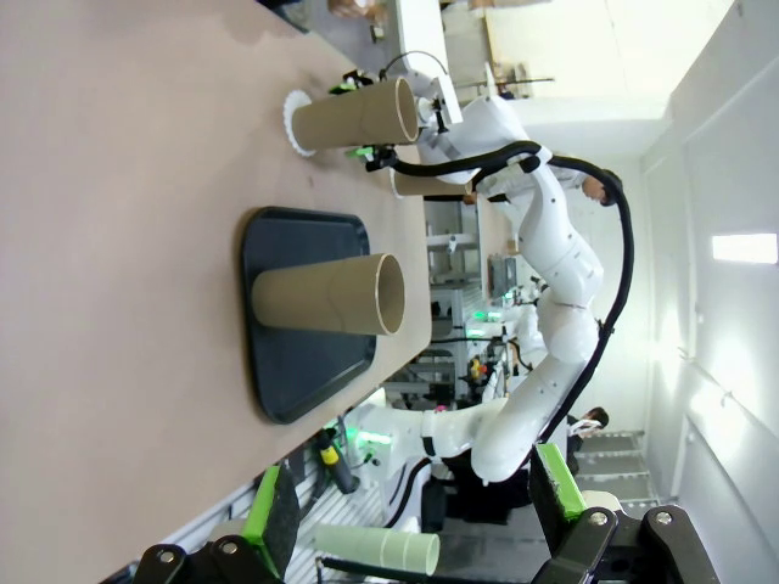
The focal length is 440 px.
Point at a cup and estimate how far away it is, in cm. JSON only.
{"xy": [353, 295], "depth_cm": 42.2}
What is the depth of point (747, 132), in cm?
218.6
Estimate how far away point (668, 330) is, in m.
3.983
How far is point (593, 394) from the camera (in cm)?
486.3
